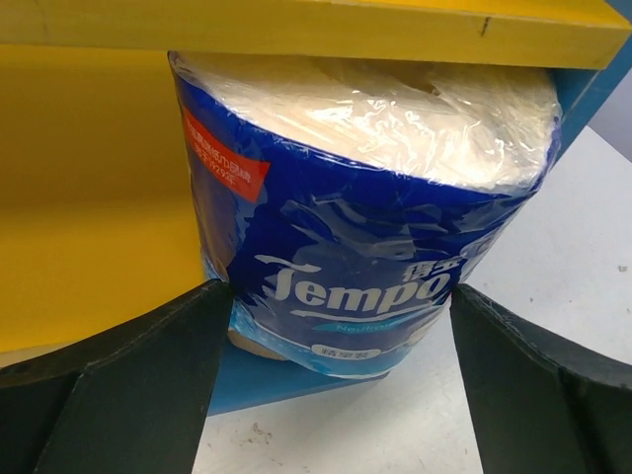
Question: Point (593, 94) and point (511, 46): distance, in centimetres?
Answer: 4.1 cm

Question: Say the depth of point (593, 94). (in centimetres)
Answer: 12.0 cm

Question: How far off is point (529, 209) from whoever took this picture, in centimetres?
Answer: 45.8 cm

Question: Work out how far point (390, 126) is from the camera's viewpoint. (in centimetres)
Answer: 9.3 cm

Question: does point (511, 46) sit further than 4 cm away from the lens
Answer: Yep

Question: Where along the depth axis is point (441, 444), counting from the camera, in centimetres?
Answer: 29.7 cm

